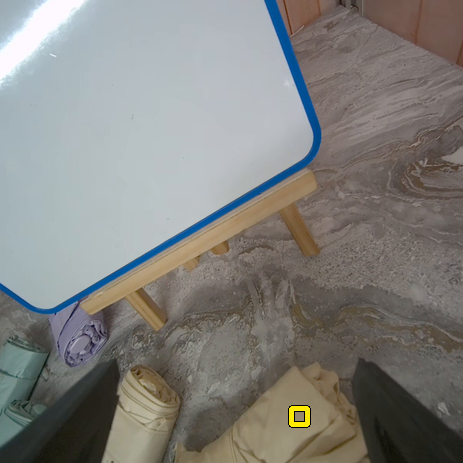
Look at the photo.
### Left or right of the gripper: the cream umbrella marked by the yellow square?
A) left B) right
B)

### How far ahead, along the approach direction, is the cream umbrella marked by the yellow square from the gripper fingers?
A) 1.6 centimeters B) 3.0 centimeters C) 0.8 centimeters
B)

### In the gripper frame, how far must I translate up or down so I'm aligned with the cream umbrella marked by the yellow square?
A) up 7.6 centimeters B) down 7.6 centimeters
B)

